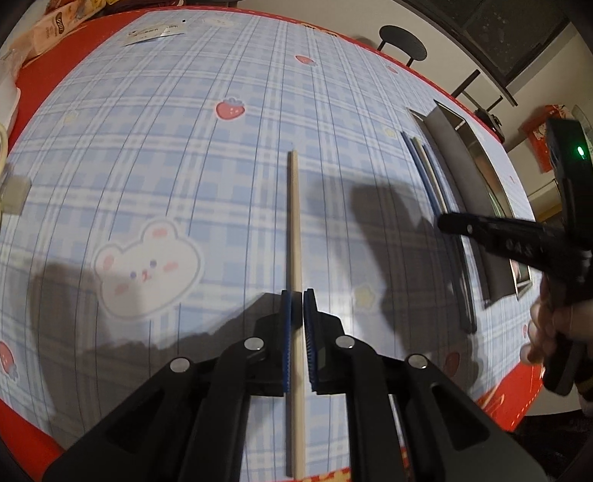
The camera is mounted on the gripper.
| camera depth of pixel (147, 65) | 16.0 centimetres. |
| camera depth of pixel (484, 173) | 26.4 centimetres. |
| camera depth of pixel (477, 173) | 21.2 centimetres. |
